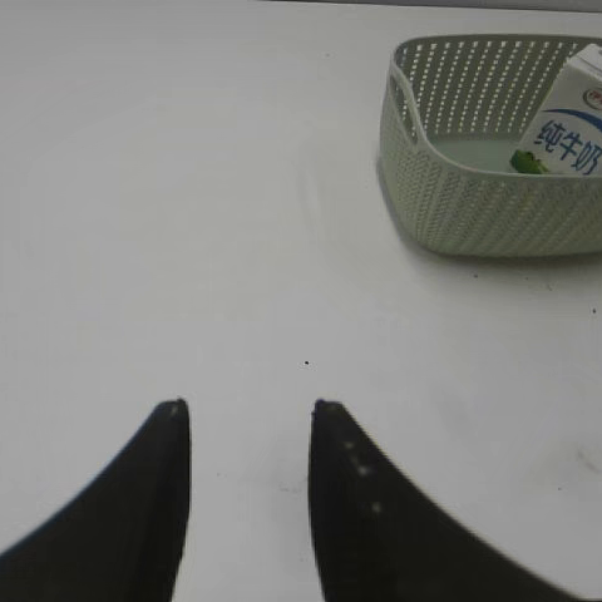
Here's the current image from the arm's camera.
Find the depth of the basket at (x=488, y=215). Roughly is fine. approx. 14 in
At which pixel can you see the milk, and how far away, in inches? (x=587, y=118), 16 in
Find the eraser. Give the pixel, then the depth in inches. I don't see an eraser.
